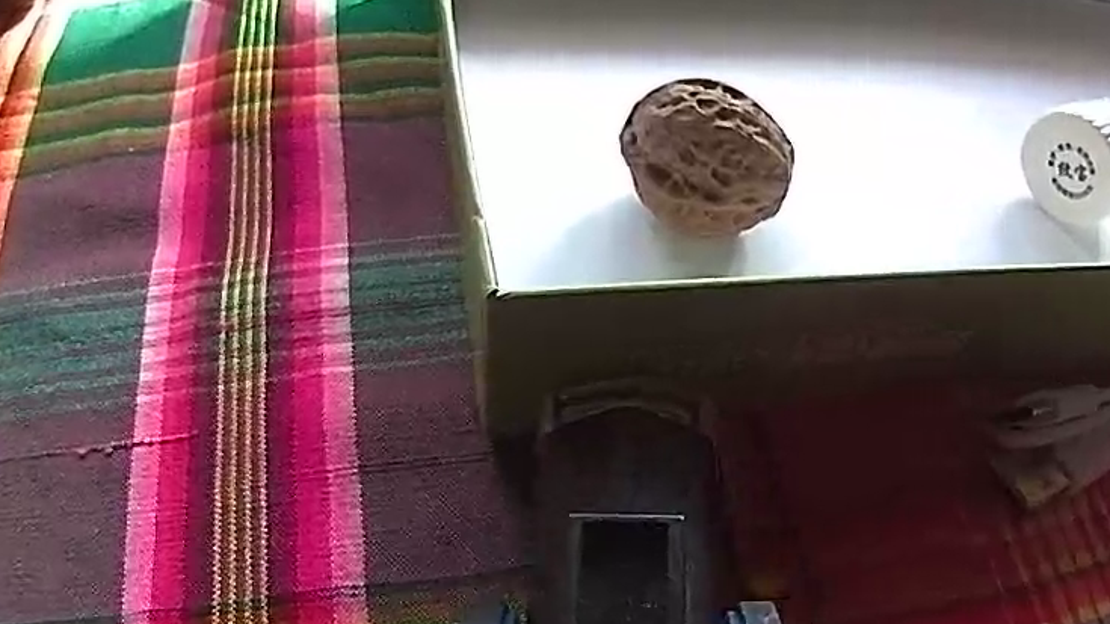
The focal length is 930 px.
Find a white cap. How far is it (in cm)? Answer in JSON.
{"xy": [1073, 163], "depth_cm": 18.3}
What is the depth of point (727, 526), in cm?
13.9
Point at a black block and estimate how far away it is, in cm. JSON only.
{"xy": [622, 579], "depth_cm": 11.4}
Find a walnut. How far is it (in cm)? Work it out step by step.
Position in the image: (706, 159)
Edges: (671, 81), (745, 230)
Size in pixels = √((745 − 671)² + (230 − 81)²) = 166 px
True size ≈ 3.0 cm
Distance from the camera = focal length × true size ÷ size in pixels = 930 × 3.0 ÷ 166 = 16.8 cm
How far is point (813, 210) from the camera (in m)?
0.184
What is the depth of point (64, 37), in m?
0.197
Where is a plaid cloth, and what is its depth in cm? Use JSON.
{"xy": [91, 428], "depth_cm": 14.0}
